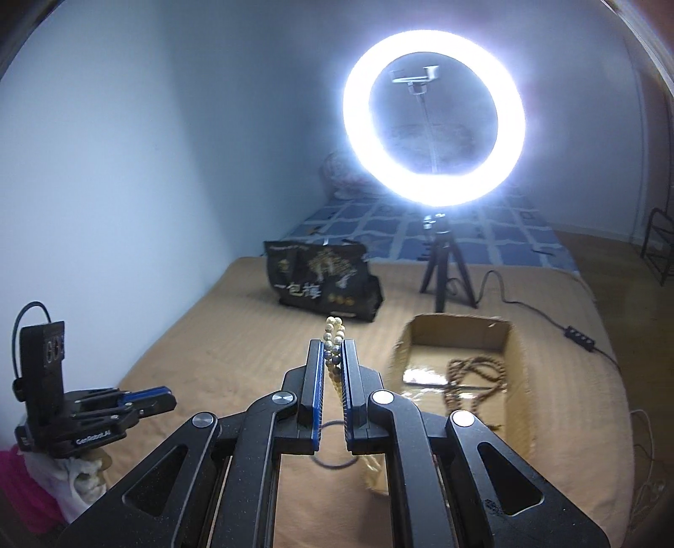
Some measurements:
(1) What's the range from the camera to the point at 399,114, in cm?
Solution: 30.4 cm
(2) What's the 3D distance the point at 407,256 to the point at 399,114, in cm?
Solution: 42.0 cm
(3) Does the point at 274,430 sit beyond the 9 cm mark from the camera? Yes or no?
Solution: no
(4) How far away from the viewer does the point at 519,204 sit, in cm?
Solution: 87.0 cm
